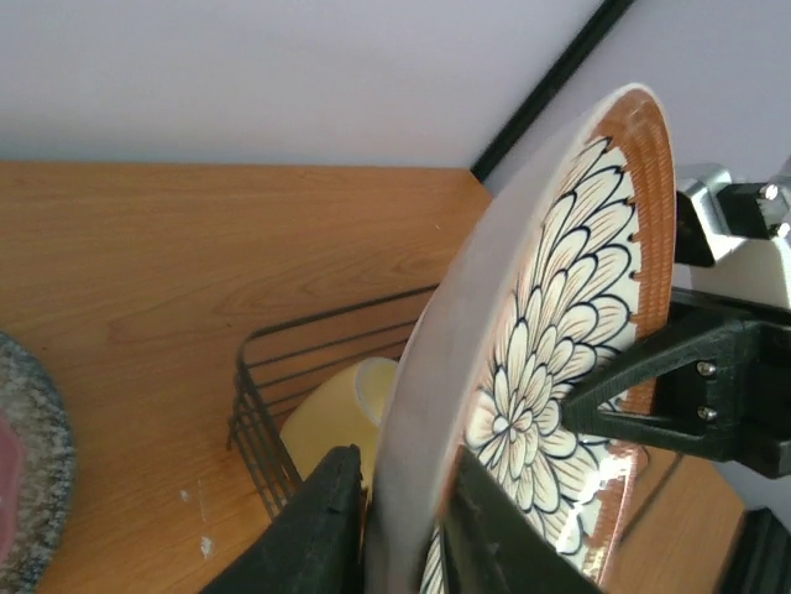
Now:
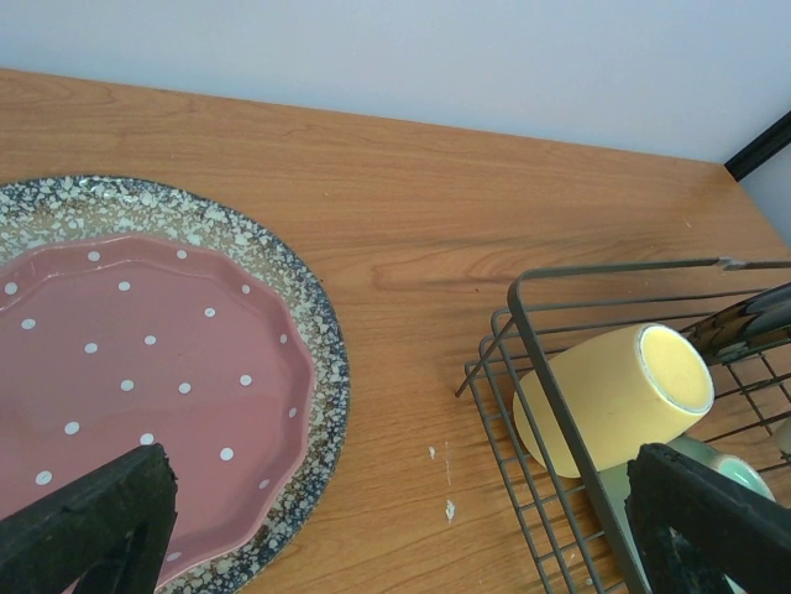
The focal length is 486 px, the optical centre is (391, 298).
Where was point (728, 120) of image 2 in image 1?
[460, 133]
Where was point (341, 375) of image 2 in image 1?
[64, 446]
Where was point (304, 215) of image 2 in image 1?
[19, 281]
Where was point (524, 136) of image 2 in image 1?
[277, 164]
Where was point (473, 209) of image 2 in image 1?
[223, 245]
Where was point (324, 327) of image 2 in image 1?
[42, 399]
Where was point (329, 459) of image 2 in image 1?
[50, 538]
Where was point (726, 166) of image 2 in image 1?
[471, 170]
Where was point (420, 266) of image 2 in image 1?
[164, 312]
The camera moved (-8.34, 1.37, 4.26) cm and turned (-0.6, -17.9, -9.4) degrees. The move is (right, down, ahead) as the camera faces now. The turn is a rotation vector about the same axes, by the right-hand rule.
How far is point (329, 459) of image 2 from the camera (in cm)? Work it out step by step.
Match in image 1: (50, 538)
Lens distortion: small
With the camera's turn undone = (50, 538) rotated by (0.6, 17.9, 9.4) degrees = (214, 458)
Parallax in x = 214 − 329 = -115 px
Pixels from centre = 214 − 391 = -177 px
Depth = (focal length × move right − pixels from centre × move ahead) / parallax = (486 × (-8.34) − (-177) × 4.26) / (-115) = (-4053.24 − (-754.02)) / (-115) = -3299.22 / (-115) = 28.7 cm
